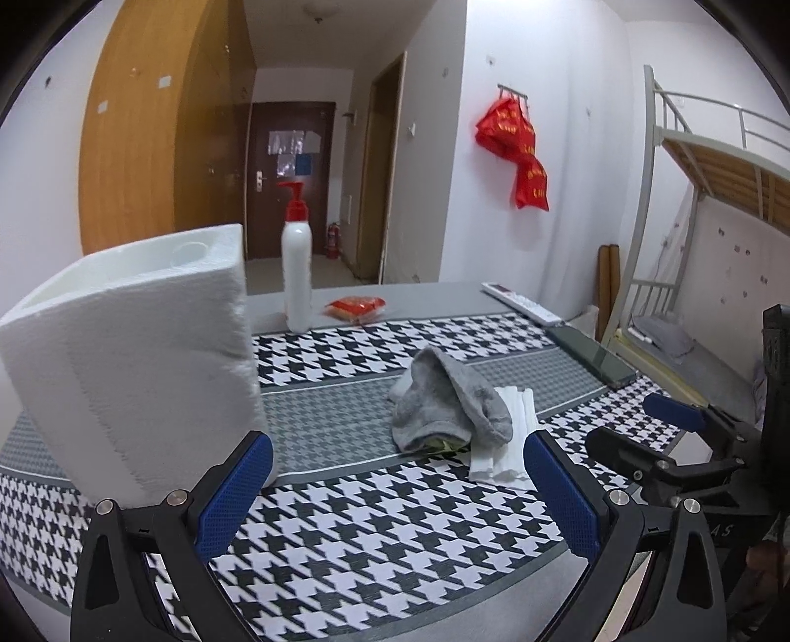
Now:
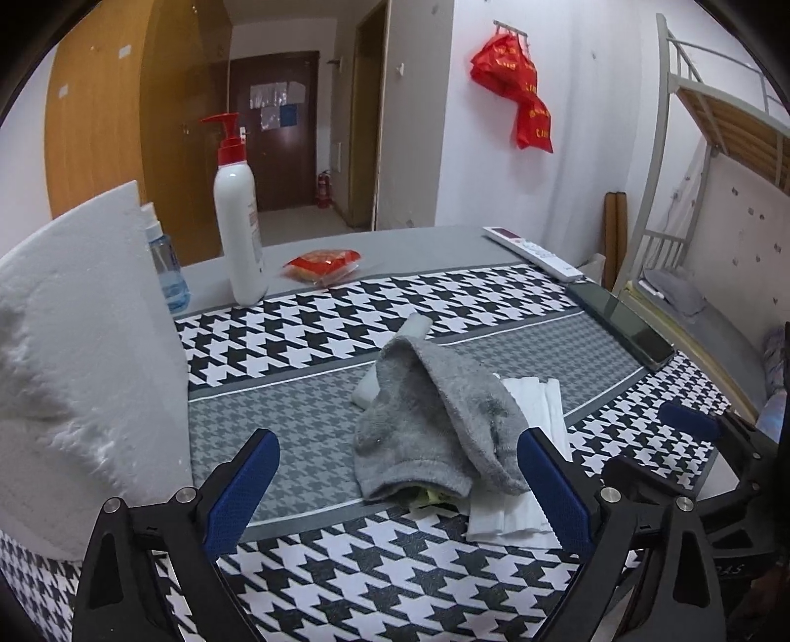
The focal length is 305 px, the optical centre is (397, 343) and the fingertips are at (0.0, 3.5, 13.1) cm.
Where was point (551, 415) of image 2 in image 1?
[526, 411]
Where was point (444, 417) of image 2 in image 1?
[453, 396]
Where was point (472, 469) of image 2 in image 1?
[471, 425]
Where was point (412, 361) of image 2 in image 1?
[433, 363]
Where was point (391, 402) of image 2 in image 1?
[420, 388]
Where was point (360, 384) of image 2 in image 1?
[393, 387]
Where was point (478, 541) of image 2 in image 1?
[477, 480]
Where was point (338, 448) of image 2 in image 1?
[380, 425]
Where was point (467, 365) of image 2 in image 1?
[467, 369]
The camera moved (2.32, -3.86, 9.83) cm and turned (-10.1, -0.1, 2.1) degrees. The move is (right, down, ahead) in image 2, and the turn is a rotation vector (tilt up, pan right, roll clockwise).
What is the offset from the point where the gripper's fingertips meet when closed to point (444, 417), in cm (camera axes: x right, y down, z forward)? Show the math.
Same point in image 1: (453, 396)
Lens distortion: small
Without the rotation = (453, 396) rotated by (10.1, 0.1, -2.1) degrees = (454, 340)
Disparity in y = 340 - 417 = -77 px
Pixels from centre = 340 - 343 = -3 px
Depth = (focal length * move down - pixels from centre * move ahead) / disparity = (305 * (-3.86) - (-3) * 9.83) / (-77) = (-1177.3 - (-29.49)) / (-77) = -1147.81 / (-77) = 14.9 cm
Right of the camera = (x - centre x) * depth / focal length = (444 - 397) * 14.9 / 305 = 2.3 cm
Down from the camera = (y - centre y) * depth / focal length = (417 - 343) * 14.9 / 305 = 3.6 cm
Offset = (right, down, depth) - fingertips = (2.3, 3.6, 14.9) - (0.0, 3.5, 13.1) = (2.3, 0.1, 1.8) cm
Between the fingers? no
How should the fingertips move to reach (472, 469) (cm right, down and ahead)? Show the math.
Same point in image 1: (471, 425)
Lens distortion: small
Without the rotation = (471, 425) rotated by (10.1, 0.1, -2.1) degrees = (471, 367)
Disparity in y = 367 - 469 = -102 px
Pixels from centre = 367 - 343 = 24 px
Depth = (focal length * move down - pixels from centre * move ahead) / disparity = (305 * (-3.86) - 24 * 9.83) / (-102) = (-1177.3 - 235.92) / (-102) = -1413.22 / (-102) = 13.9 cm
Right of the camera ~ 3.7 cm
Down from the camera ~ 6.2 cm
Offset = (right, down, depth) - fingertips = (3.7, 6.2, 13.9) - (0.0, 3.5, 13.1) = (3.7, 2.7, 0.8) cm
Between the fingers? no
